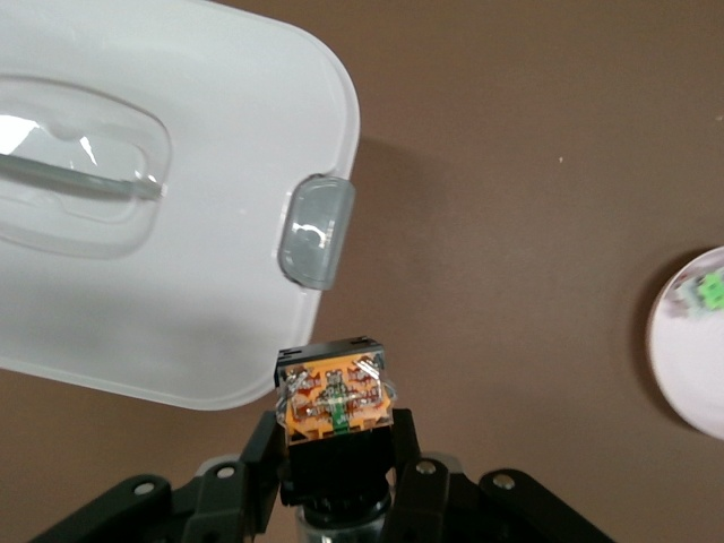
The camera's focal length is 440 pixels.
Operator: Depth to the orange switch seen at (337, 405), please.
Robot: 13.0 cm
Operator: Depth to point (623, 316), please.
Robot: 42.0 cm
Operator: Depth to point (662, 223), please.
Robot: 42.5 cm
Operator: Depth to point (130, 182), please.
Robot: 24.9 cm
